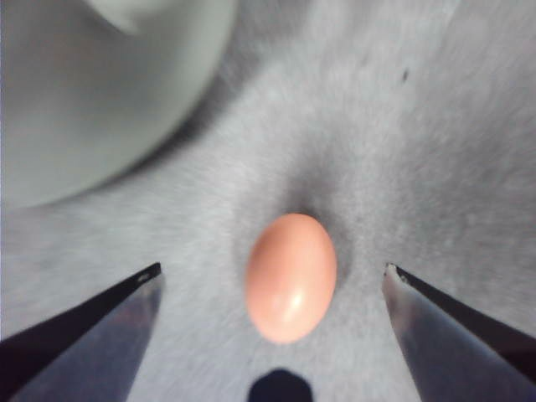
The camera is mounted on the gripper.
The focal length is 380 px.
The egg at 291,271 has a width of 41mm.
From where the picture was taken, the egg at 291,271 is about 161mm away.
